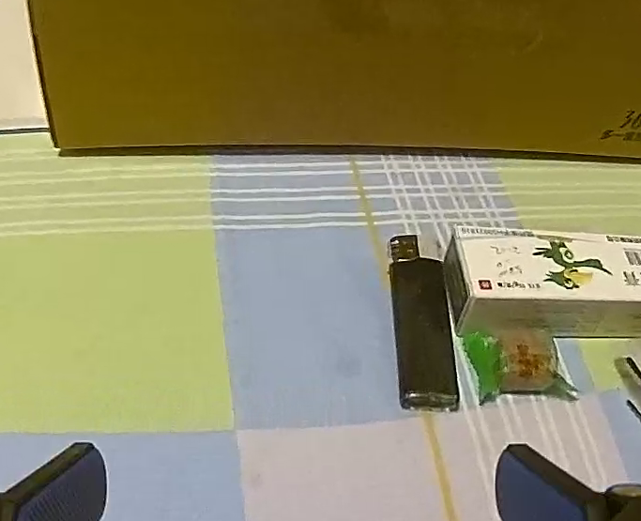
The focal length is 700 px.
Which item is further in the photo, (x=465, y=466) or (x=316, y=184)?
(x=316, y=184)

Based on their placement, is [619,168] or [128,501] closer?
[128,501]

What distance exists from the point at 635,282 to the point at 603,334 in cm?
2.7

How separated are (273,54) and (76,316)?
139 mm

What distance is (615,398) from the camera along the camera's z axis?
0.889 feet

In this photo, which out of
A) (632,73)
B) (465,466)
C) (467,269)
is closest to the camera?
(465,466)

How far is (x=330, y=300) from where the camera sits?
28.9cm

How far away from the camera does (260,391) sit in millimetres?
256

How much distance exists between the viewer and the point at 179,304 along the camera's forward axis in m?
0.278

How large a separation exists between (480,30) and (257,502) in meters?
0.219

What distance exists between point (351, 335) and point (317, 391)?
0.099 feet

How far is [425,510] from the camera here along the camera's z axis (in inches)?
9.11

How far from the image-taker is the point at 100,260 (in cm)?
28.8

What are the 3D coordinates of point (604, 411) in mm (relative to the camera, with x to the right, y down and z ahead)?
(117, 61, 266)

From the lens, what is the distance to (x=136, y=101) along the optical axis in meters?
0.309

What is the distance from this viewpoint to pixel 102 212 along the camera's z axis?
30.7 centimetres

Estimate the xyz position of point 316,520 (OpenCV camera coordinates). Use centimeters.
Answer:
(-0.1, 8.7, 22.5)

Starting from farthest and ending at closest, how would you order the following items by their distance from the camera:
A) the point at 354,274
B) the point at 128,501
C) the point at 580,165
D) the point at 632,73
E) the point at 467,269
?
the point at 580,165 > the point at 632,73 > the point at 354,274 > the point at 467,269 > the point at 128,501

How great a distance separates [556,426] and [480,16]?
176 millimetres

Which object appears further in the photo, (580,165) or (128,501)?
(580,165)

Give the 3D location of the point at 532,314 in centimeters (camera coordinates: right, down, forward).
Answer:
(8.5, 2.1, 27.4)

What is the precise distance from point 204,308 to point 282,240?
50 mm

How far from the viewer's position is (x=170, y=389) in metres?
0.252
